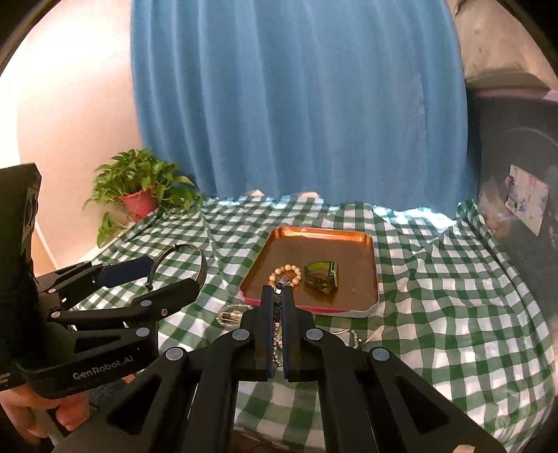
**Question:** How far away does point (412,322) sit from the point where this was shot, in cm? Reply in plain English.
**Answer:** I'd say 27.4 cm.

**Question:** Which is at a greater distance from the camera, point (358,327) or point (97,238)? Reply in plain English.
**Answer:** Point (97,238) is the more distant one.

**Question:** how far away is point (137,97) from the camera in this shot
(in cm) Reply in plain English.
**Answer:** Point (137,97) sits about 65.7 cm away.

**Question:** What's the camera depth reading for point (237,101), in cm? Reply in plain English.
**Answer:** Around 61.8 cm.

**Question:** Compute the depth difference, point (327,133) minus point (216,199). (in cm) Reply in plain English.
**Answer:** Estimated -28.8 cm.

